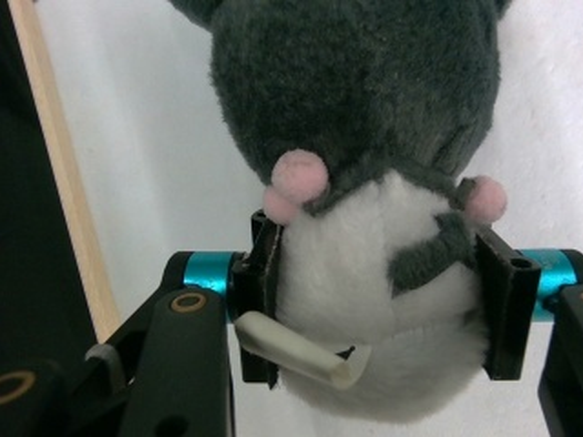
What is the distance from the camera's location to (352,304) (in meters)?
0.075

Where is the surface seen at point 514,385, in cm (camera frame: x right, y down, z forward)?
(6.7, 5.0, 11.3)

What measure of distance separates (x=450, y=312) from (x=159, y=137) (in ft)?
0.341

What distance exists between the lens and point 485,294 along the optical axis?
0.081 metres

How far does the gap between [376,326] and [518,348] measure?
0.096 feet

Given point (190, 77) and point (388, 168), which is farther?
point (190, 77)

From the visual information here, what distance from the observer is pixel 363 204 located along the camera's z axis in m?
0.071

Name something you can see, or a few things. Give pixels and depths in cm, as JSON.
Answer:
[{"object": "toy mouse", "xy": [368, 164], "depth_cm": 7.1}]

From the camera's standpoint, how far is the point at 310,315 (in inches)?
3.09

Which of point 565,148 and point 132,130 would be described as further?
point 132,130

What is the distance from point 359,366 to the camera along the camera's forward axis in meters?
0.074

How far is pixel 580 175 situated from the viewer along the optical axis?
0.113 meters

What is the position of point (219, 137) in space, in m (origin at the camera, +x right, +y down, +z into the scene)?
(-0.023, -0.026, 0.129)

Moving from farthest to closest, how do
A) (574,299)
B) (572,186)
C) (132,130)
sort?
(132,130), (572,186), (574,299)

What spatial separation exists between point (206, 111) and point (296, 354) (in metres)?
0.087

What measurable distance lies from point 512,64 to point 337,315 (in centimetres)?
9.8

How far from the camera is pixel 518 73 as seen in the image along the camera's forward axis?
116 mm

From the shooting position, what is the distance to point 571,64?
0.114m
